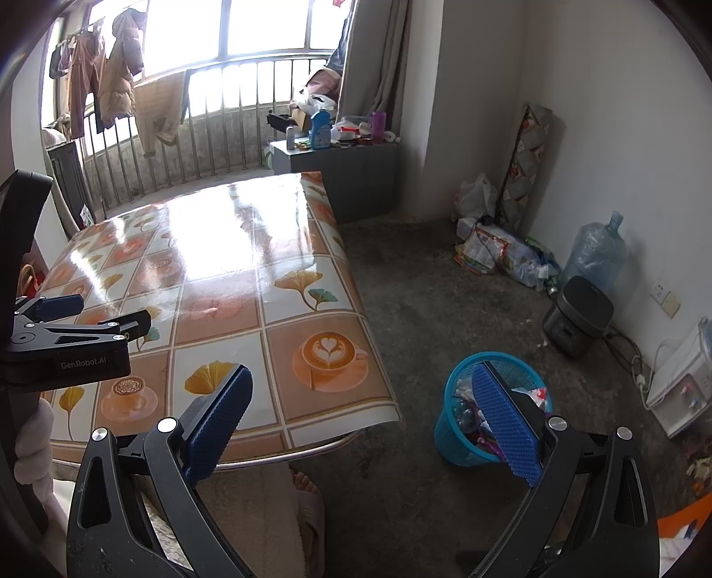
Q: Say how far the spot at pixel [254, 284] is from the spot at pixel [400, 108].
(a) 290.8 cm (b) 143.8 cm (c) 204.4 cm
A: (b) 143.8 cm
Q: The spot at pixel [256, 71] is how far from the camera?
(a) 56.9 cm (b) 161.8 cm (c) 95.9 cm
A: (b) 161.8 cm
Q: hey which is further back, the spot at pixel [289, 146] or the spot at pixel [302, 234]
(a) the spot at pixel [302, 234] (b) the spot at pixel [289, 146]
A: (b) the spot at pixel [289, 146]
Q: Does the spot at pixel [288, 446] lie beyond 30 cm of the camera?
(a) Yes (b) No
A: (b) No
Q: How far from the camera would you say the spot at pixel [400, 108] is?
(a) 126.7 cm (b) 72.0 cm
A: (a) 126.7 cm
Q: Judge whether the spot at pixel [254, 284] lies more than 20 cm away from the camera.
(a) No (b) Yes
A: (b) Yes
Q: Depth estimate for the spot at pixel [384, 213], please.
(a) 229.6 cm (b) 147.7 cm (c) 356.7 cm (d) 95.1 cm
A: (b) 147.7 cm
